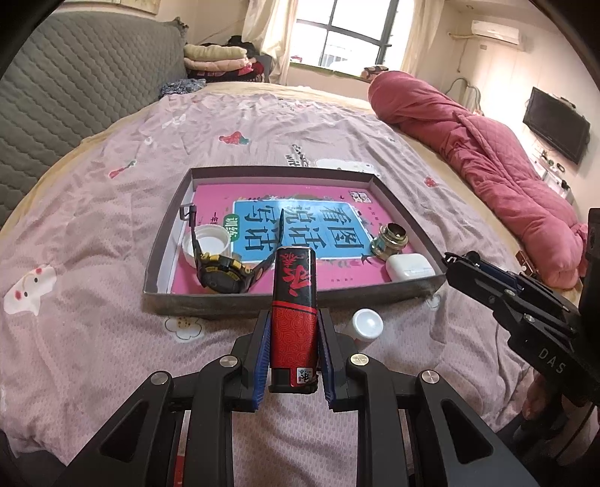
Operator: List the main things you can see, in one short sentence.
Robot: I can see a black watch, a red and black object in the gripper, a few small white items, a tray, a bed, a pink quilt, a wall-mounted screen and a window.
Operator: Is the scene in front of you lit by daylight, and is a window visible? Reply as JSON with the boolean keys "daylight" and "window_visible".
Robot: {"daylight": true, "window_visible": true}
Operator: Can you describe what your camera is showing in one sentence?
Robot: A black gripper holds a red and black object in front of a tray of small items on a bed, with a bright window behind.
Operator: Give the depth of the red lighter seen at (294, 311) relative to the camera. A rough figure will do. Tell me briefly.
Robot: Maybe 0.11 m.
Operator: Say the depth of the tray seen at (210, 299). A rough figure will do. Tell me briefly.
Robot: Close to 0.16 m.
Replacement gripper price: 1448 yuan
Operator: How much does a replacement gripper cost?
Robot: A replacement gripper costs 1448 yuan.
